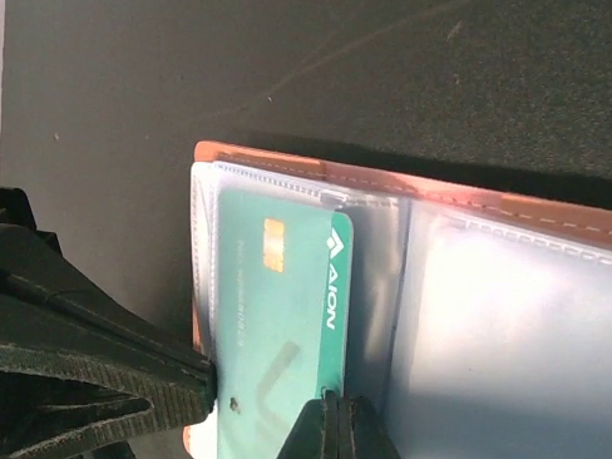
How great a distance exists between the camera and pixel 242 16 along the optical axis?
0.148 meters

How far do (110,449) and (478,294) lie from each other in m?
0.234

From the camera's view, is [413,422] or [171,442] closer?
[413,422]

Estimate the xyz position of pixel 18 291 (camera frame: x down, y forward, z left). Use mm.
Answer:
(18, 139, 81)

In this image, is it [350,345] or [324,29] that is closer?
[350,345]

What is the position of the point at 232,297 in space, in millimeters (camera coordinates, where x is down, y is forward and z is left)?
(18, 126, 19)

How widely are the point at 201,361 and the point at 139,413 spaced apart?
2.2cm

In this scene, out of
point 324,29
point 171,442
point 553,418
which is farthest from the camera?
point 171,442

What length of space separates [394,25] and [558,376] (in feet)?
0.240

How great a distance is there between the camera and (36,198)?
0.377 m

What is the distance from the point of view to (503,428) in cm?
7.8

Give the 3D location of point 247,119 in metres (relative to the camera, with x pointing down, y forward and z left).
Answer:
(-0.032, 0.145, 0.017)

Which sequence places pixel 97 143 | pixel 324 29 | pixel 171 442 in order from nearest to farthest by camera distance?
pixel 324 29 → pixel 171 442 → pixel 97 143

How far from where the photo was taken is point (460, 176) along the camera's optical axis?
0.289ft

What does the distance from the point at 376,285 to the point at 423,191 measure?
0.066 ft

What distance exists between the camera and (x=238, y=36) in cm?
14.9

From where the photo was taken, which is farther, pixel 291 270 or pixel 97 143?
pixel 97 143

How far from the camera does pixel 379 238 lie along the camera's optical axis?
0.094 meters

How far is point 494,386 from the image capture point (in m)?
0.079

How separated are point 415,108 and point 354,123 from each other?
1.7 centimetres

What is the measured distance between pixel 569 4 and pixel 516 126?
1.9 cm

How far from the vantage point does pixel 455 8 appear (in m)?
0.090

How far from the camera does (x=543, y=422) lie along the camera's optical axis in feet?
0.238
